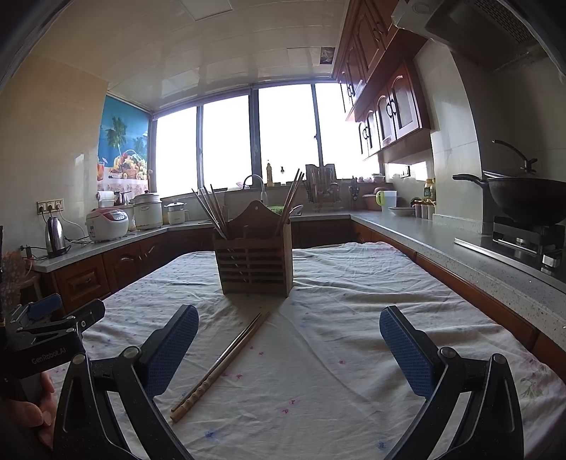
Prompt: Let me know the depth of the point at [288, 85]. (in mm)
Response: approx. 1946 millimetres

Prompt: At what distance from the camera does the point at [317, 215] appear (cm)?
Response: approx. 148.2 centimetres

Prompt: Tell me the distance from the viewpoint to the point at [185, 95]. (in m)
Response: approx. 1.923 metres

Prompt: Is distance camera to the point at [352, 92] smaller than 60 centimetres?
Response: nope

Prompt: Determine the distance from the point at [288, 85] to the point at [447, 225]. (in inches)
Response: approx. 84.5 inches

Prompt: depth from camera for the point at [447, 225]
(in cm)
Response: approx. 75.0 centimetres

